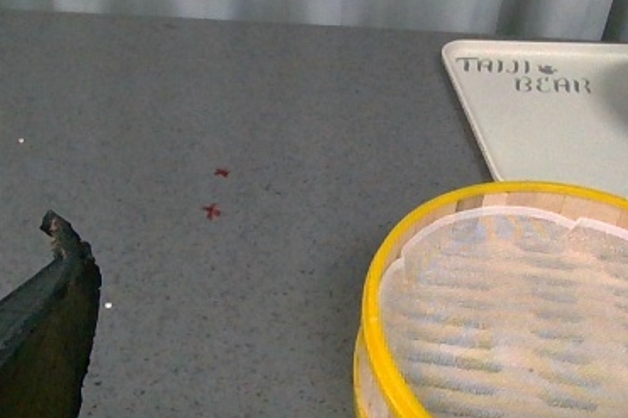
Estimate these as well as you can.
The remaining forward travel before the fingers are even with the steamer @ [542, 364] is 16.8 cm.
Before approaching the steamer @ [542, 364], the arm must first move 11.2 cm right and 21.8 cm down.
